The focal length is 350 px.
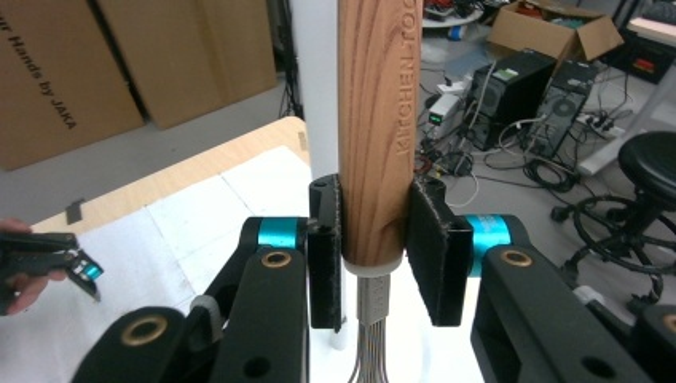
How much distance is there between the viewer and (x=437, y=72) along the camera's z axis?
2129 millimetres

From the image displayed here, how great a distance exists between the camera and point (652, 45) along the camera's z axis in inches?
78.86

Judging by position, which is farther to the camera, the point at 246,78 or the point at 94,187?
the point at 246,78

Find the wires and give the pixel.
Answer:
(375, 359)

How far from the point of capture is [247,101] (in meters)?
1.941

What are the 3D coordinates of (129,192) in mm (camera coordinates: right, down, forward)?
(-359, 0, 597)

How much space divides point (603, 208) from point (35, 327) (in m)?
1.666

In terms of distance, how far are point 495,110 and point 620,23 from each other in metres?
1.461

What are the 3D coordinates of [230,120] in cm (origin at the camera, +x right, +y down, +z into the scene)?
(-55.8, -37.7, 181.6)

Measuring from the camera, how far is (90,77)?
1503 mm

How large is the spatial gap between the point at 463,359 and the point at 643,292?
1144 millimetres

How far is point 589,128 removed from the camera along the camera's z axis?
168.6 centimetres

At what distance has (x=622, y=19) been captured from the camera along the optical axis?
211.7cm

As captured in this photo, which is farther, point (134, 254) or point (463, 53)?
point (463, 53)

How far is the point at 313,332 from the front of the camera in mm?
390

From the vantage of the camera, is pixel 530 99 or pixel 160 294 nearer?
pixel 160 294

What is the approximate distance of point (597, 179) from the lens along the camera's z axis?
147.7cm

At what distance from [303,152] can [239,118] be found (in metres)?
1.283
